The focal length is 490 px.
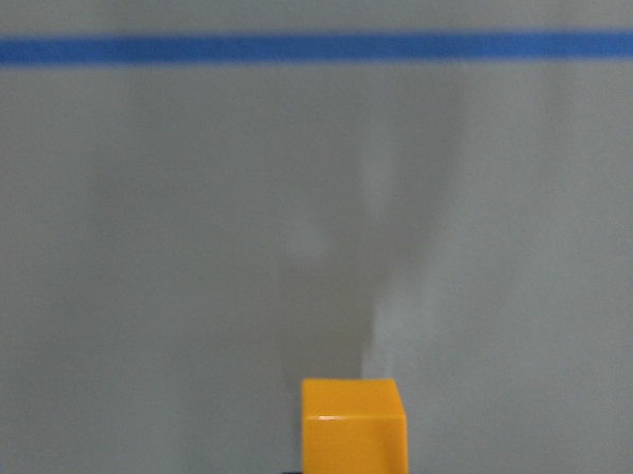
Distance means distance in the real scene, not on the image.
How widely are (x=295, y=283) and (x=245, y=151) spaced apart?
5.5 centimetres

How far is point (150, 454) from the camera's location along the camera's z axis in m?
0.21

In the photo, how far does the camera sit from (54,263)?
0.19 m

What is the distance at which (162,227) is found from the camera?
0.616 ft

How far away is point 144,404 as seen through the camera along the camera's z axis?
204 millimetres

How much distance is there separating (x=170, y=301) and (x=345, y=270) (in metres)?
0.07

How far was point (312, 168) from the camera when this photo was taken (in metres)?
0.18

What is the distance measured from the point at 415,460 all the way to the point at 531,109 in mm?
155

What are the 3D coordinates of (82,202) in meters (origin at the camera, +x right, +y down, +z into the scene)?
(-0.089, -0.013, 0.184)

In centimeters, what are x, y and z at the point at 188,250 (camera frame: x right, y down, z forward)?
(-5.0, 0.5, 19.0)

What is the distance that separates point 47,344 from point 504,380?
0.626 ft

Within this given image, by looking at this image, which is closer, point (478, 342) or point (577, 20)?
point (577, 20)

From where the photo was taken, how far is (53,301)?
0.19 meters

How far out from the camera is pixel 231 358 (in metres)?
0.20

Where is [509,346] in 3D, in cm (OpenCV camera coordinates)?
(8.1, 4.6, 20.5)

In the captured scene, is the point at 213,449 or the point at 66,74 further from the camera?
the point at 213,449

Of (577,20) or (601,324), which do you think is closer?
(577,20)

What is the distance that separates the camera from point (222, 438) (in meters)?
0.21

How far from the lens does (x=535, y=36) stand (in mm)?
177

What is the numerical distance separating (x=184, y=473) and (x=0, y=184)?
141mm

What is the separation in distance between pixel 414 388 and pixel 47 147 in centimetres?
17.4
